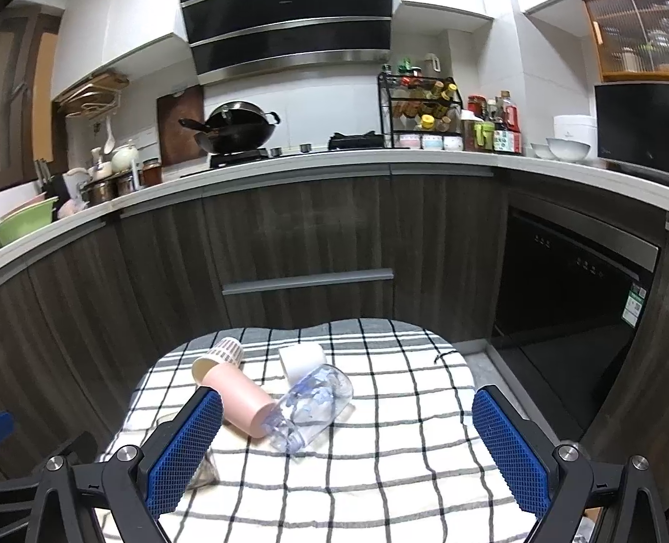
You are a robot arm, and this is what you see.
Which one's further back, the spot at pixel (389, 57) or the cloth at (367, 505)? the spot at pixel (389, 57)
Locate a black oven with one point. (573, 309)
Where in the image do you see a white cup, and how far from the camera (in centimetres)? (301, 361), 42.3 cm
